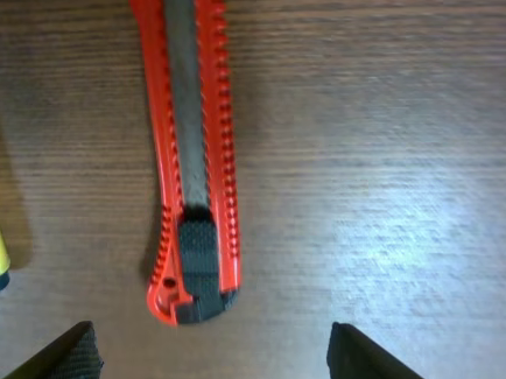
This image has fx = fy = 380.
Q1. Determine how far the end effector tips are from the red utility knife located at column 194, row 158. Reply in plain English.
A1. Measured at the fingertips, my distance to the red utility knife located at column 194, row 158 is 5.6 cm.

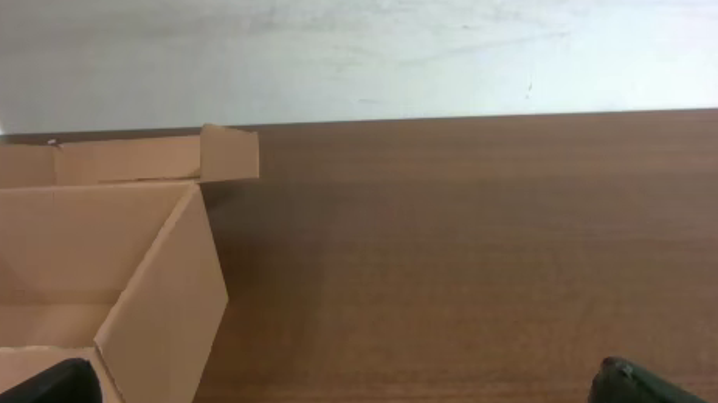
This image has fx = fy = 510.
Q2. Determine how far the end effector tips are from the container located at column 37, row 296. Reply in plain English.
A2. Measured at the fingertips, my distance to the container located at column 37, row 296 is 36.6 cm.

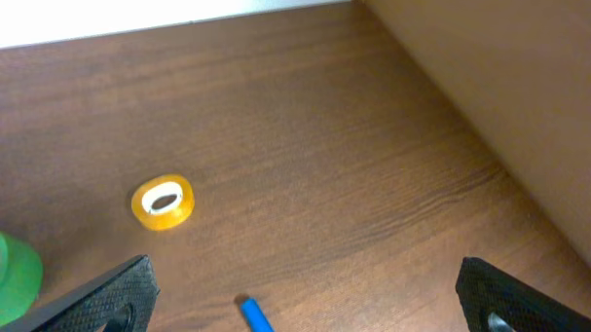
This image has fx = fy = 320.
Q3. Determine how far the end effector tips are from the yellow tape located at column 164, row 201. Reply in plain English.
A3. Measured at the fingertips, my distance to the yellow tape located at column 164, row 201 is 28.8 cm.

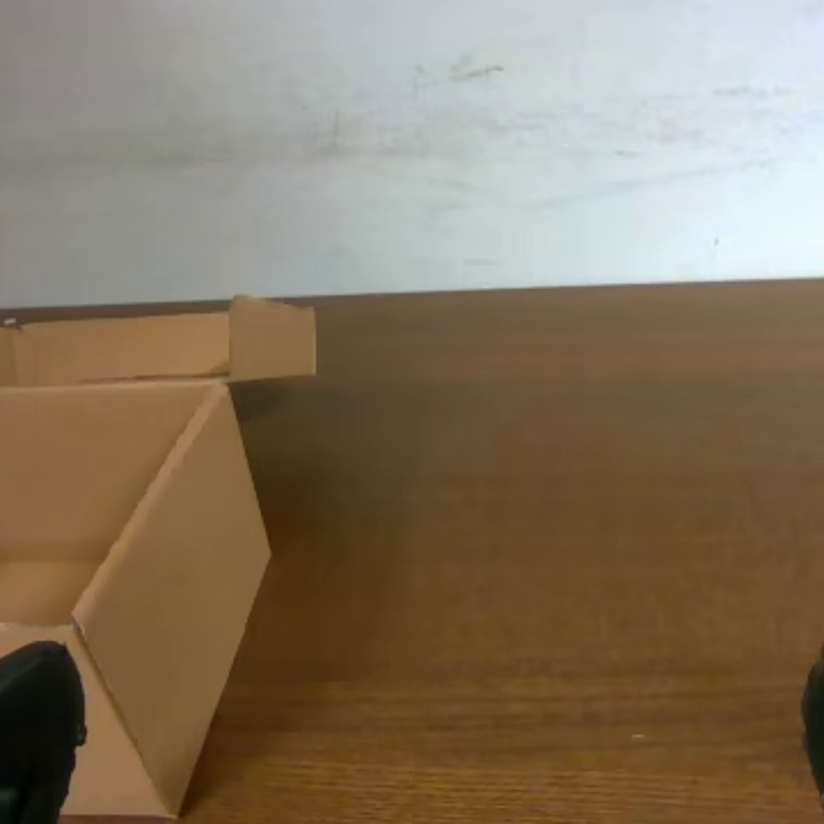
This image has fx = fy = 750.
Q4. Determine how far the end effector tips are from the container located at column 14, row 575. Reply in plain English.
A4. Measured at the fingertips, my distance to the container located at column 14, row 575 is 35.2 cm.

